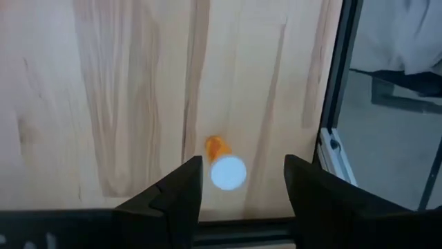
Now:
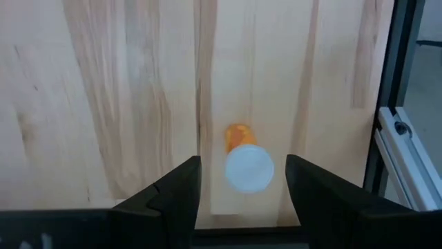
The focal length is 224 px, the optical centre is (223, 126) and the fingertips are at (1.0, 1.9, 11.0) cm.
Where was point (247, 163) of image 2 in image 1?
[227, 168]
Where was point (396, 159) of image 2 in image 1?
[329, 168]
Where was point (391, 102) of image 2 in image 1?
[329, 124]
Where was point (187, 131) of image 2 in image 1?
[174, 140]
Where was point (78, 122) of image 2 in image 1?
[77, 127]
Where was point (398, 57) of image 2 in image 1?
[334, 92]
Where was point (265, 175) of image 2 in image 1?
[239, 177]
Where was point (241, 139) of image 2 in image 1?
[218, 148]
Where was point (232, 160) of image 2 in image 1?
[215, 164]
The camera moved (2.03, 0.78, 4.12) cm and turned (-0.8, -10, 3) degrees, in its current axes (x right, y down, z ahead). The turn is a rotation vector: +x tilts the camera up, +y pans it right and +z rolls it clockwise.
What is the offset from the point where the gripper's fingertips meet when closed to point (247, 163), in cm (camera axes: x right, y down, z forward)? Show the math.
Match in image 1: (227, 168)
Lens distortion: small
Without the rotation = (227, 168) rotated by (0.8, 10, -3) degrees = (269, 164)
Disparity in x = 269 - 247 = 22 px
Pixels from centre = 269 - 223 = 46 px
Depth = (focal length × move right - pixels from centre × move ahead) / disparity = (224 × 2.03 - 46 × 4.12) / 22 = (454.72 - 189.52) / 22 = 265.2 / 22 = 12.1 cm
Right of the camera = (x - centre x) × depth / focal length = (247 - 223) × 12.1 / 224 = 1.3 cm
Down from the camera = (y - centre y) × depth / focal length = (163 - 126) × 12.1 / 224 = 2.0 cm
Offset = (right, down, depth) - fingertips = (1.3, 2.0, 12.1) - (1.0, 1.9, 11.0) = (0.3, 0.1, 1.1) cm
Is that point where the fingertips would close? maybe
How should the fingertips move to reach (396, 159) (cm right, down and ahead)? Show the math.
Match in image 1: (329, 168)
Lens distortion: small
Without the rotation = (329, 168) rotated by (0.8, 10, -3) degrees = (384, 162)
Disparity in x = 384 - 396 = -12 px
Pixels from centre = 384 - 223 = 161 px
Depth = (focal length × move right - pixels from centre × move ahead) / disparity = (224 × 2.03 - 161 × 4.12) / (-12) = (454.72 - 663.32) / (-12) = -208.6 / (-12) = 17.4 cm
Right of the camera = (x - centre x) × depth / focal length = (396 - 223) × 17.4 / 224 = 13.4 cm
Down from the camera = (y - centre y) × depth / focal length = (159 - 126) × 17.4 / 224 = 2.6 cm
Offset = (right, down, depth) - fingertips = (13.4, 2.6, 17.4) - (1.0, 1.9, 11.0) = (12.4, 0.7, 6.4) cm
Is that point where the fingertips would close? no
